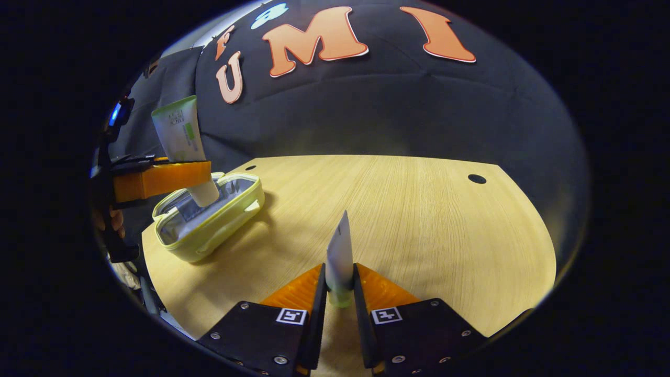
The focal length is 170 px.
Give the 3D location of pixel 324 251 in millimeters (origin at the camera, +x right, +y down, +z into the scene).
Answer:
(-19, 103, 245)

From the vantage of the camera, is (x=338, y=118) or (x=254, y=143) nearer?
(x=338, y=118)

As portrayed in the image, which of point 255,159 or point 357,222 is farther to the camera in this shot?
point 255,159

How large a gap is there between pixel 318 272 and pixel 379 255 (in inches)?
4.98

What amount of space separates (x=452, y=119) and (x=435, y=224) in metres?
0.34

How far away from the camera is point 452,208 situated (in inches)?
10.73

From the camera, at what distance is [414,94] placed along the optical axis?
34.6 cm

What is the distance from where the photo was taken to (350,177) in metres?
0.45

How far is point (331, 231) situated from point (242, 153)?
0.78m

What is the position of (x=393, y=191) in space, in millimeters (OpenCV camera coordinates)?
(124, -2, 357)

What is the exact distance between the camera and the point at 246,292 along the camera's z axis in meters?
0.18

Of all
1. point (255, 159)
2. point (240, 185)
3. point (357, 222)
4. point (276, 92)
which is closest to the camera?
point (357, 222)

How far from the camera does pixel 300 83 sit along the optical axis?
0.43 m

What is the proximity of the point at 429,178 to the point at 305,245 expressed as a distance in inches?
13.30

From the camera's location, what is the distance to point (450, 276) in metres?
0.16

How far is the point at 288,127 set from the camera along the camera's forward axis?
1.921 feet

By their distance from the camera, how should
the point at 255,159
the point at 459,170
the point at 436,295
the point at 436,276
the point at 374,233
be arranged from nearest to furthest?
the point at 436,295 < the point at 436,276 < the point at 374,233 < the point at 459,170 < the point at 255,159

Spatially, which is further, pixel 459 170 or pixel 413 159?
pixel 413 159

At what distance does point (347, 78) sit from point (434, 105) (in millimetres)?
261

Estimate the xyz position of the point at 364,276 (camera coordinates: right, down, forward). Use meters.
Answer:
(0.021, 0.075, 0.116)

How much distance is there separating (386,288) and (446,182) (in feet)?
1.18

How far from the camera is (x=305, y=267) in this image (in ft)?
0.72

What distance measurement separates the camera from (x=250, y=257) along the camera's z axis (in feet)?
0.80
